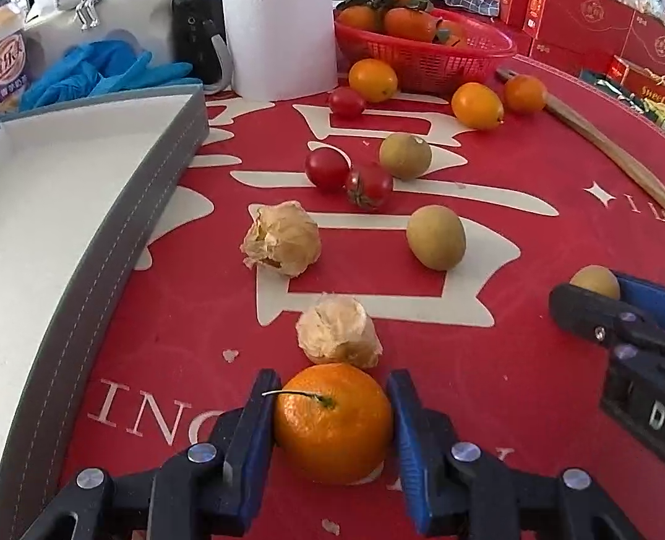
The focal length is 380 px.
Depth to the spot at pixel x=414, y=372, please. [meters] 0.132 m
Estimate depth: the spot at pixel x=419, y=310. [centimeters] 14.9 cm
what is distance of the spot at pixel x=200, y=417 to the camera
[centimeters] 11.9 cm
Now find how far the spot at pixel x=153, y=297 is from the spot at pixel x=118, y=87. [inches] 7.6 in
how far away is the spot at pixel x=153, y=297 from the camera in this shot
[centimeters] 15.0 cm
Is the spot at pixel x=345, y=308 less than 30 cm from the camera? yes
